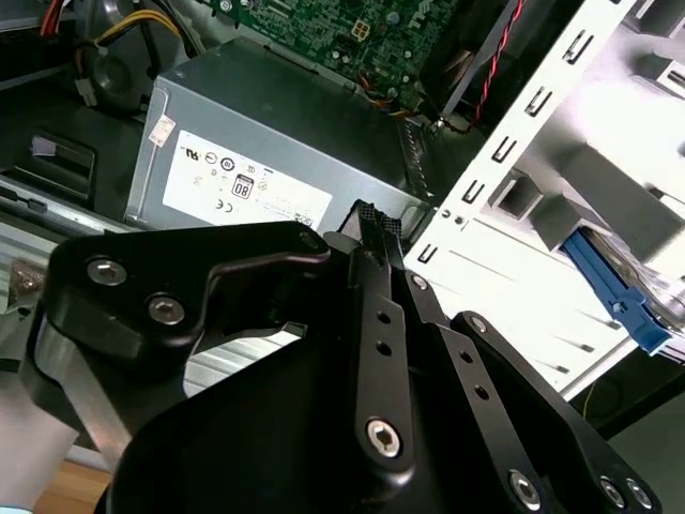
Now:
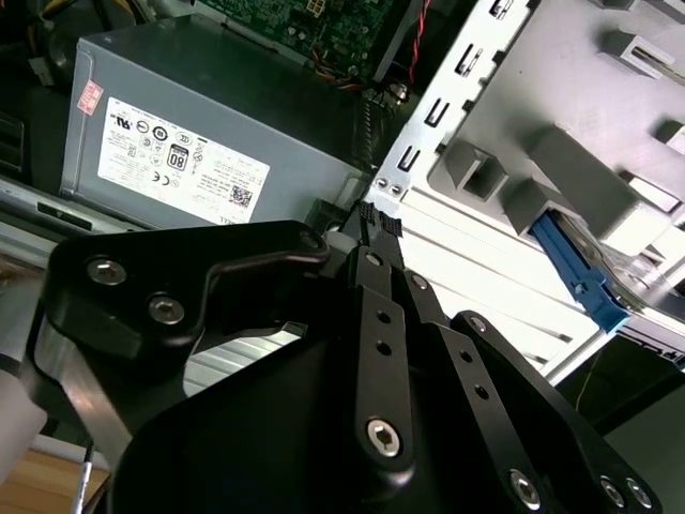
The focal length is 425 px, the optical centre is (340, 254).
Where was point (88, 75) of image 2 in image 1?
[162, 110]
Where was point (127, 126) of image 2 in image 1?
[196, 158]
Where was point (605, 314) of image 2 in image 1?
[646, 334]
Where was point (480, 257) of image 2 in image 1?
[507, 271]
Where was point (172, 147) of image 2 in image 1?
[238, 177]
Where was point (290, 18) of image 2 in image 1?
[334, 42]
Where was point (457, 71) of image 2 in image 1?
[527, 111]
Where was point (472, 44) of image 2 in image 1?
[543, 87]
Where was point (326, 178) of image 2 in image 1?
[386, 206]
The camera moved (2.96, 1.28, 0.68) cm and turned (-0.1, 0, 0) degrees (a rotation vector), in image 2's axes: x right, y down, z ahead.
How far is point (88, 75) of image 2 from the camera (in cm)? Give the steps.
In image 1: (162, 110)
Lens distortion: small
Corrected for the turn = (162, 110) rotated by (0.1, 0, 0) degrees = (162, 109)
Disparity in x = 162 - 88 = 74 px
Pixels from centre = 162 - 340 = -178 px
Depth = (focal length * move right - pixels from centre * move ahead) / disparity = (425 * 2.96 - (-178) * 0.68) / 74 = (1258 - (-121.04)) / 74 = 1379.04 / 74 = 18.6 cm
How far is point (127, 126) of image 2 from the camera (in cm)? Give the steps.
In image 1: (196, 158)
Lens distortion: small
Corrected for the turn = (196, 158) rotated by (0.1, 0, 0) degrees = (196, 157)
Disparity in x = 196 - 127 = 69 px
Pixels from centre = 196 - 340 = -144 px
Depth = (focal length * move right - pixels from centre * move ahead) / disparity = (425 * 2.96 - (-144) * 0.68) / 69 = (1258 - (-97.92)) / 69 = 1355.92 / 69 = 19.7 cm
